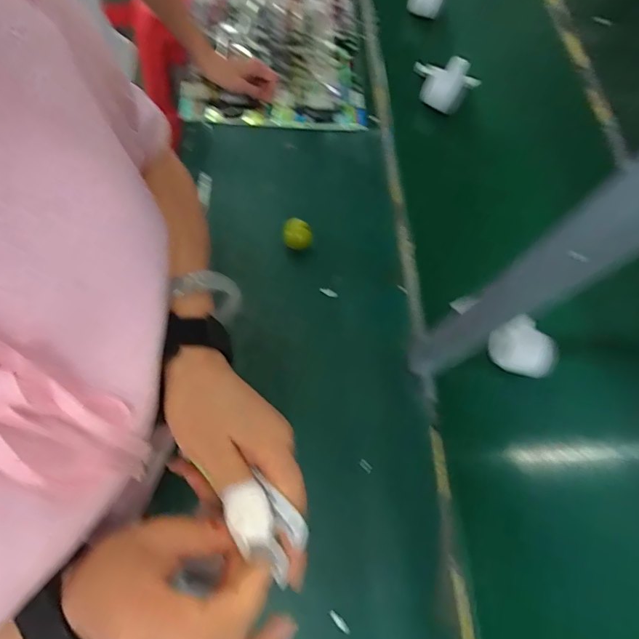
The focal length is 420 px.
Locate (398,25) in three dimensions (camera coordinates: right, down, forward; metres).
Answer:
(0.182, -0.700, 0.972)

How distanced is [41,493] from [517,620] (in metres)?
0.69

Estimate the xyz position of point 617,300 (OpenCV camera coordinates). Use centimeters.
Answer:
(41.6, -3.0, 62.2)

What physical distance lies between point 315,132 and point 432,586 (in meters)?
0.67

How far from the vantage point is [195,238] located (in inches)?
12.64

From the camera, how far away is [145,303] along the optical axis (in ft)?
0.72

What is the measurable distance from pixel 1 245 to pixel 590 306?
71.1cm

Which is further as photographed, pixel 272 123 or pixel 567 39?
pixel 567 39

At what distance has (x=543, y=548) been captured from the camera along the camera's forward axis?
656mm

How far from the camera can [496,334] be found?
587 mm

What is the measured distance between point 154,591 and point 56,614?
7.8 centimetres

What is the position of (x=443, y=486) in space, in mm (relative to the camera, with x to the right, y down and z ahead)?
(147, 199, 532)

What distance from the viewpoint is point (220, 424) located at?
0.815 feet

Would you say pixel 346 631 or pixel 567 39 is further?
pixel 567 39

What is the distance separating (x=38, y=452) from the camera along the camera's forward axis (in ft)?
0.65

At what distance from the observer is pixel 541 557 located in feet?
2.14

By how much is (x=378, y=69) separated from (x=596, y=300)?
1.861 feet

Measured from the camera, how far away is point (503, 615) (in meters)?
0.64

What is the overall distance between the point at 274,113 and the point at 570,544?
81.3cm

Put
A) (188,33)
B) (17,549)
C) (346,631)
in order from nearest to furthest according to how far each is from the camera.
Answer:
(17,549), (346,631), (188,33)

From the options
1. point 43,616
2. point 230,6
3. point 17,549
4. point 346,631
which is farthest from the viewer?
point 230,6

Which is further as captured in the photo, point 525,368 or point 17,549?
point 525,368

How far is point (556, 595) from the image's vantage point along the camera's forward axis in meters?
0.64
